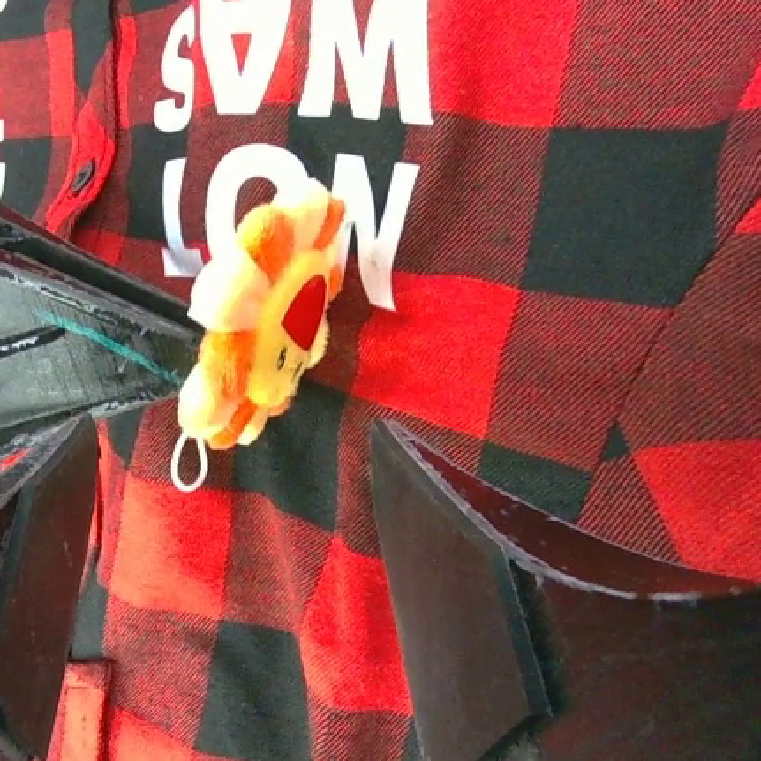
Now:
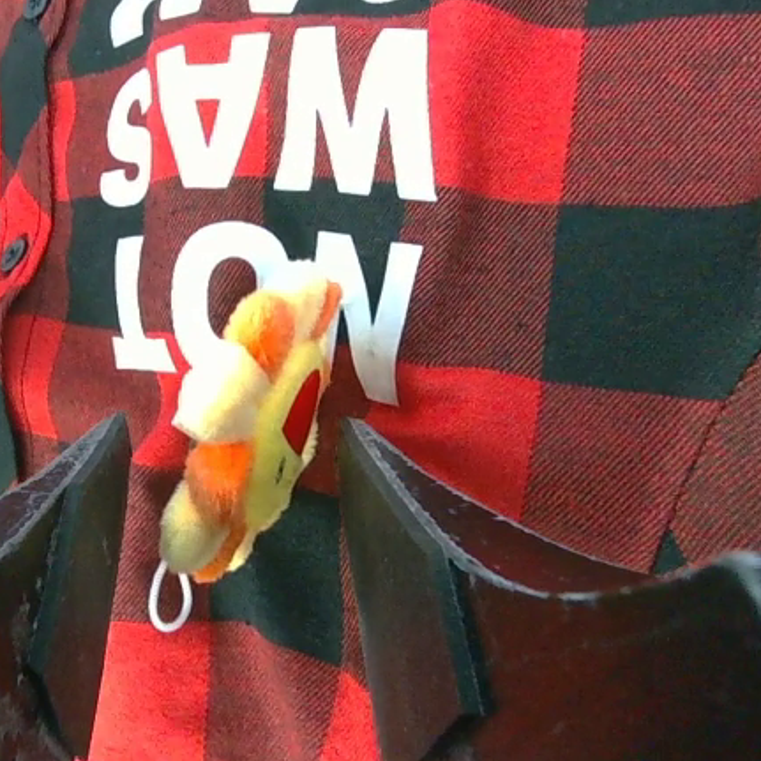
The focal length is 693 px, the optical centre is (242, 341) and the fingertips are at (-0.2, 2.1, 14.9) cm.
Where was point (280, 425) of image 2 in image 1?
[279, 320]
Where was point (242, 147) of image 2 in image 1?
[271, 76]
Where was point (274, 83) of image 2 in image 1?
[299, 17]
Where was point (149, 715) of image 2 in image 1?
[177, 562]
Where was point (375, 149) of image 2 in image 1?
[382, 77]
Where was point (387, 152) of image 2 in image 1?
[392, 80]
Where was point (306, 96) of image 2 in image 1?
[325, 28]
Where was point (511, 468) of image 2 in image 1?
[484, 365]
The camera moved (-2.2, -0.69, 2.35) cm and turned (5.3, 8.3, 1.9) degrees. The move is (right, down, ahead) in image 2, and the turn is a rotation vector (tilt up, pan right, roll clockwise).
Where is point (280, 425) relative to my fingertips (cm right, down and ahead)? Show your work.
In image 1: (279, 320)
Lens distortion: small
Corrected for the turn = (279, 320) rotated by (-5.3, -8.3, -1.9) degrees = (179, 385)
Shift in x = 179 − 280 = -101 px
Pixels from centre = 179 − 242 = -63 px
Depth = (focal length × move right − pixels from centre × move ahead) / shift = (693 × (-2.2) − (-63) × 2.35) / (-101) = (-1524.6 − (-148.05)) / (-101) = -1376.55 / (-101) = 13.6 cm
Right of the camera = (x − centre x) × depth / focal length = (280 − 242) × 13.6 / 693 = 0.7 cm
Down from the camera = (y − centre y) × depth / focal length = (425 − 341) × 13.6 / 693 = 1.6 cm
Offset = (right, down, depth) − fingertips = (0.7, 1.6, 13.6) − (-0.2, 2.1, 14.9) = (0.9, -0.5, -1.3) cm
Between the fingers? maybe
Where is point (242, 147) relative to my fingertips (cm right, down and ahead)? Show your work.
In image 1: (271, 76)
Lens distortion: small
Corrected for the turn = (271, 76) rotated by (-5.3, -8.3, -1.9) degrees = (163, 147)
Shift in x = 163 − 242 = -79 px
Pixels from centre = 163 − 242 = -79 px
Depth = (focal length × move right − pixels from centre × move ahead) / shift = (693 × (-2.2) − (-79) × 2.35) / (-79) = (-1524.6 − (-185.65)) / (-79) = -1338.95 / (-79) = 16.9 cm
Right of the camera = (x − centre x) × depth / focal length = (242 − 242) × 16.9 / 693 = 0.0 cm
Down from the camera = (y − centre y) × depth / focal length = (147 − 341) × 16.9 / 693 = -4.7 cm
Offset = (right, down, depth) − fingertips = (0.0, -4.7, 16.9) − (-0.2, 2.1, 14.9) = (0.2, -6.8, 2.0) cm
Between the fingers? no
